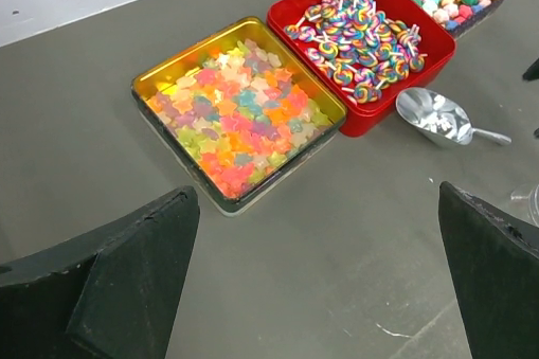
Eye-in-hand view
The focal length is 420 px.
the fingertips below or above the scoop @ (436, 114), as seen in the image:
below
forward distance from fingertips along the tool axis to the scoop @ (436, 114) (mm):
249
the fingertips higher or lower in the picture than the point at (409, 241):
higher
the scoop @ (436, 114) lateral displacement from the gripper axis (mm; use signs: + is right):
138
